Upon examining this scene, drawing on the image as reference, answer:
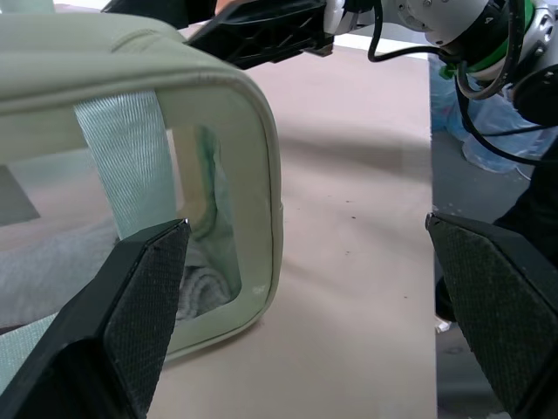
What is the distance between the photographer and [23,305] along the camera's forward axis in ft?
0.661

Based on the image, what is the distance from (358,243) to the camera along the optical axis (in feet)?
0.861

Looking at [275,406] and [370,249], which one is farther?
[370,249]

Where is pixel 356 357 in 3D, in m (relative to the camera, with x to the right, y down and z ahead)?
(0.044, 0.084, 0.196)

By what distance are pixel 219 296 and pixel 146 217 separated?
0.095 metres

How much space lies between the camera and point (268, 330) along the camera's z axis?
0.670ft

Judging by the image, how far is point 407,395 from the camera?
18.3cm

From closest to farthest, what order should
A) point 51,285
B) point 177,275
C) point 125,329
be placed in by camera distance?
point 125,329 < point 177,275 < point 51,285

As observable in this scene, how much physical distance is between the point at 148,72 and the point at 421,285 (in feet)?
0.698

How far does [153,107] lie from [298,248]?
16.5 centimetres

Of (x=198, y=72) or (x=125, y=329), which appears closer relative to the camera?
(x=125, y=329)

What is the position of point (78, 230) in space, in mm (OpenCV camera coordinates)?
(-144, 14, 244)

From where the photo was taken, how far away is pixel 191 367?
186mm

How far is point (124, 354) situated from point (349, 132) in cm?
36.2

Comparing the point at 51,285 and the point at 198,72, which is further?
the point at 51,285

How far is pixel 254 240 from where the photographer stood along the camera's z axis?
17.1cm

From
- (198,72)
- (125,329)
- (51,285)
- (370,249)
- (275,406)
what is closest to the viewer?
(125,329)

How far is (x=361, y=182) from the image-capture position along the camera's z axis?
0.320 m

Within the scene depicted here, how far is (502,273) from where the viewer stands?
0.070 metres

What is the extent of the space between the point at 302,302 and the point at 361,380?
0.185ft

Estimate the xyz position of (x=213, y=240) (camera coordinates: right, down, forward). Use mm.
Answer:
(-40, 18, 206)

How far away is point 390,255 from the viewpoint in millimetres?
256

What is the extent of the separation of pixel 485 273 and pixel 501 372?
0.066 ft
